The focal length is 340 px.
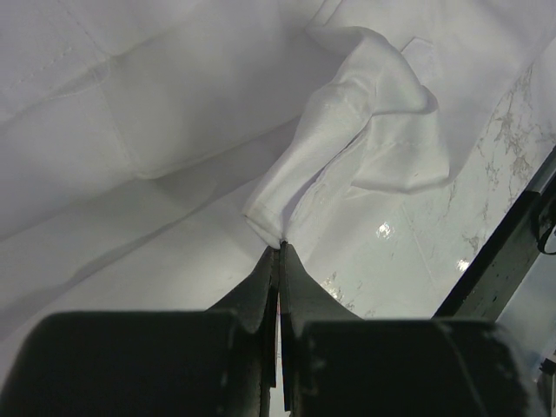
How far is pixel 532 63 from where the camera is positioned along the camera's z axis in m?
0.311

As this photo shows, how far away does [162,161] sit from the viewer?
0.471 feet

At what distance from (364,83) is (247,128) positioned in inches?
2.22

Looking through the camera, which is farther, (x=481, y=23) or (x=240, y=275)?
(x=481, y=23)

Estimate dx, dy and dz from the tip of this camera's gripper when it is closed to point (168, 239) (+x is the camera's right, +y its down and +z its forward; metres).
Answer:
(-0.050, -0.005, 0.006)

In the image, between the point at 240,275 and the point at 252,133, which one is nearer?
the point at 252,133

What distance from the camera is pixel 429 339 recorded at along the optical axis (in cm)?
3.2

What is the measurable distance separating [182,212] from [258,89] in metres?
0.067

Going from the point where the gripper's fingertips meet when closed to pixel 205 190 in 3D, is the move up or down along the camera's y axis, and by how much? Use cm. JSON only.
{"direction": "up", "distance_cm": 2.7}

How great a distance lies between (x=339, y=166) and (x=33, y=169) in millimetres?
120

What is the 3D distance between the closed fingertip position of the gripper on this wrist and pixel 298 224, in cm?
1.6

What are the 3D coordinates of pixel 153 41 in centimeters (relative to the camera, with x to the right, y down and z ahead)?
(-4.8, -6.3, 12.6)

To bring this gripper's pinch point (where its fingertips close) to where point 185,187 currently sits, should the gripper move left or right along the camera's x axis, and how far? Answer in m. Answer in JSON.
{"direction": "left", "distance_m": 0.042}

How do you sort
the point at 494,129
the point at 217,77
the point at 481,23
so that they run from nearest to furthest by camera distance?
the point at 217,77 → the point at 481,23 → the point at 494,129

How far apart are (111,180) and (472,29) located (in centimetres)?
23.5

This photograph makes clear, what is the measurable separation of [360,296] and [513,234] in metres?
0.269

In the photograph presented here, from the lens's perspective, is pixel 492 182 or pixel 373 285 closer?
pixel 373 285

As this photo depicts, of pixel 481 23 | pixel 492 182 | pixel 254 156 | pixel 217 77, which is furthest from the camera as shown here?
pixel 492 182

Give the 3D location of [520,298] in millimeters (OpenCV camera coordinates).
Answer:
(350, 131, 496)

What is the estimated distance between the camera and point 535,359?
67.4 cm

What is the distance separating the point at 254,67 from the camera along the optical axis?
15.3 cm

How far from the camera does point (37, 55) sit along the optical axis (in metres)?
0.110

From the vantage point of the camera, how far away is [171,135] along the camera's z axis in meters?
0.143

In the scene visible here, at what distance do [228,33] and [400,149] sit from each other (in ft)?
0.327

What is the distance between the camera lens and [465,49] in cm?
22.5

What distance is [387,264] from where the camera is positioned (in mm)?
269

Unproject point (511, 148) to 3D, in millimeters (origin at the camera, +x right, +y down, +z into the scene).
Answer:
(231, -61, 341)
